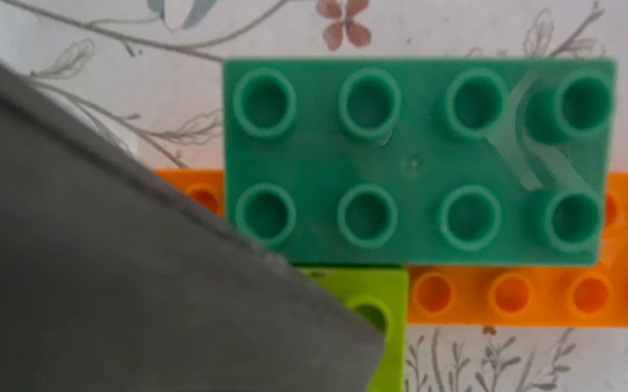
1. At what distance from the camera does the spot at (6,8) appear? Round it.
4 inches
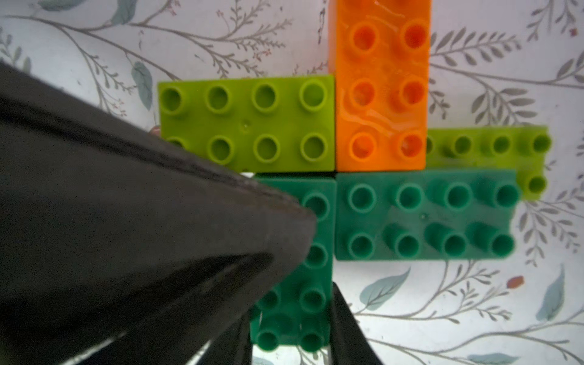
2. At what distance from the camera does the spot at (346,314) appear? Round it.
3 inches
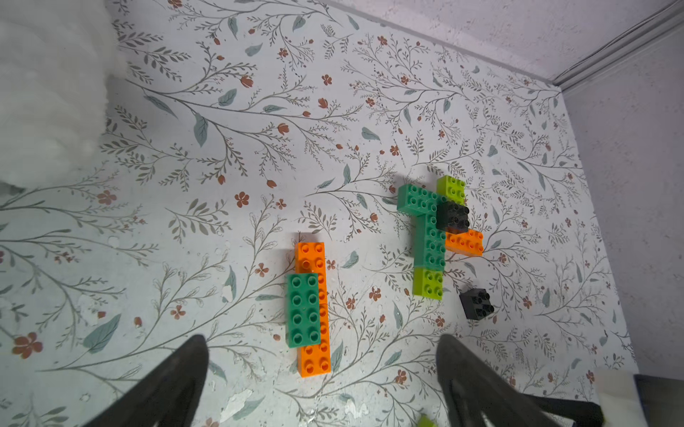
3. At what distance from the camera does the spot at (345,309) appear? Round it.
11 inches
